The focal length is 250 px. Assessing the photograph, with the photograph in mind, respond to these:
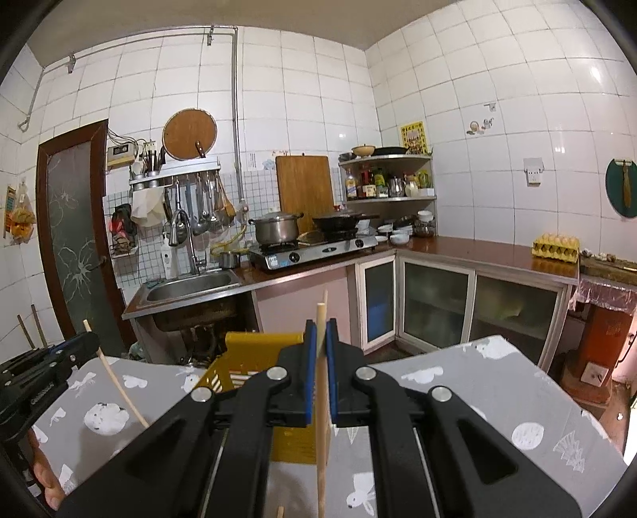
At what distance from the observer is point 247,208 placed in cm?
149.8

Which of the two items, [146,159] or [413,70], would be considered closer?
[146,159]

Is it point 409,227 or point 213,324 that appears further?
point 409,227

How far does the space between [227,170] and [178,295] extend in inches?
34.88

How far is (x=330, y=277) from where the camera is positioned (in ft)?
4.404

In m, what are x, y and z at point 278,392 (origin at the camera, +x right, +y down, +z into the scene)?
(-0.013, 0.041, 0.069)

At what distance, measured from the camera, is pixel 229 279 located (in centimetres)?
120.1

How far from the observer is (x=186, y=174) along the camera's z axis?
1.269 m

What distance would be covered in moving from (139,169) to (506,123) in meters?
2.338

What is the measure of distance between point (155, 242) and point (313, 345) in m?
1.586

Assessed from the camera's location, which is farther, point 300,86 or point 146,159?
point 300,86

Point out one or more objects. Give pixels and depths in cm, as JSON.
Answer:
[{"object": "sink", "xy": [191, 285], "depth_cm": 112.4}, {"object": "pot", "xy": [276, 229], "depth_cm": 129.6}]

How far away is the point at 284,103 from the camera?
157.8 cm

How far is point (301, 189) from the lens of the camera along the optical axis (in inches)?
68.07

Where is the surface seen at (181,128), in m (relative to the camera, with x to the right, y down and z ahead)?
(-0.892, -0.863, 1.230)

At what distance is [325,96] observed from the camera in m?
1.735

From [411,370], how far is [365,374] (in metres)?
0.401

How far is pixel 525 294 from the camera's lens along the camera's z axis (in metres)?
0.841
